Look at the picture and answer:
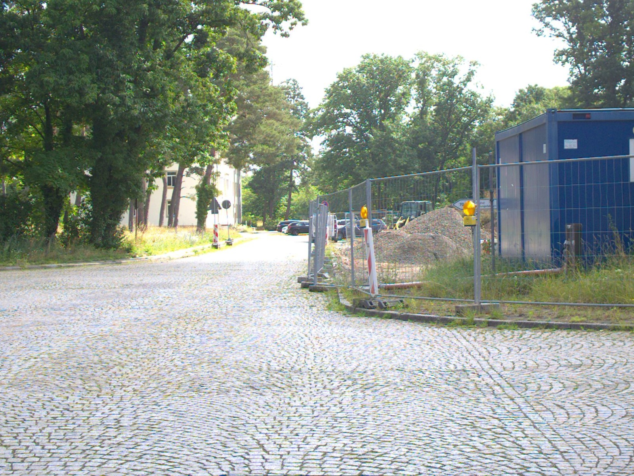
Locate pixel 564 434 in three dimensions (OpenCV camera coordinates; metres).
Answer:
(1.74, 1.37, 9.59)

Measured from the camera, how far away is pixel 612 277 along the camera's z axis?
62.1 ft

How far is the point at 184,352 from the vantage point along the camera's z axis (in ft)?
48.6

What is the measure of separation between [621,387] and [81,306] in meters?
13.5

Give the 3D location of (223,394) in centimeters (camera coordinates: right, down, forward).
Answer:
(-80, 132, 1160)

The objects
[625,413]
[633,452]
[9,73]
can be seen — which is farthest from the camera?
[9,73]

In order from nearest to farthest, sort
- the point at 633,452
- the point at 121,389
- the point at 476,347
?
the point at 633,452 → the point at 121,389 → the point at 476,347

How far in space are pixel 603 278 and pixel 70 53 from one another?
38539 mm

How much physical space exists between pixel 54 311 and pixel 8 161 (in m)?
30.6

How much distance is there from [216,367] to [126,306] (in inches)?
393

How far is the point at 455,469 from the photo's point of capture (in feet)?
27.1

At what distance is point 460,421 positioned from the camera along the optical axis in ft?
32.8

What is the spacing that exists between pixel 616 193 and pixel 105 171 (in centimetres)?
3700

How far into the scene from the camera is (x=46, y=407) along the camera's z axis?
34.6 ft

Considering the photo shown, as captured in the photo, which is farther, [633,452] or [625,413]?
[625,413]

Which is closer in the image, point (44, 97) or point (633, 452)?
point (633, 452)

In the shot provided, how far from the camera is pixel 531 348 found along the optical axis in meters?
14.7

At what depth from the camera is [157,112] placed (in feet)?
175

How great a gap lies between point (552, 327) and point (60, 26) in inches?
1510

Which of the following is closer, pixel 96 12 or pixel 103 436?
pixel 103 436

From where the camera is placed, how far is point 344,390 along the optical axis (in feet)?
38.6

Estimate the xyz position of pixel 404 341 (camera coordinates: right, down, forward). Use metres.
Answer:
(1.02, 1.20, 15.83)

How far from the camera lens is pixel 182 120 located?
55.2m
